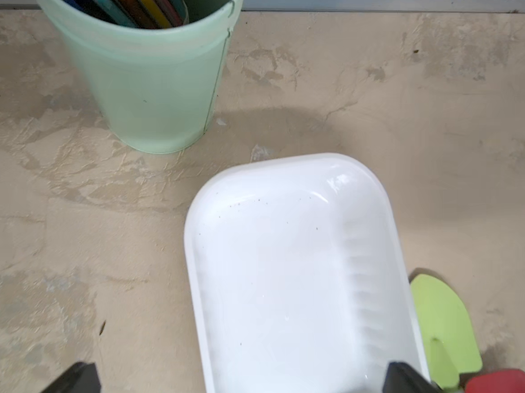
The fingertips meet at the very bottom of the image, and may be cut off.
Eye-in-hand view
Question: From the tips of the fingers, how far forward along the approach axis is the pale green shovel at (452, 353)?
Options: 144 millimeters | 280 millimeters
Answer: 144 millimeters

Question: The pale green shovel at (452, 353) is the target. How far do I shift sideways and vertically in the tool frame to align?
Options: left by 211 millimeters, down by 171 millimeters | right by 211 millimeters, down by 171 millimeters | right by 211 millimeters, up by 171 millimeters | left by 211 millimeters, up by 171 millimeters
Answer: right by 211 millimeters, down by 171 millimeters

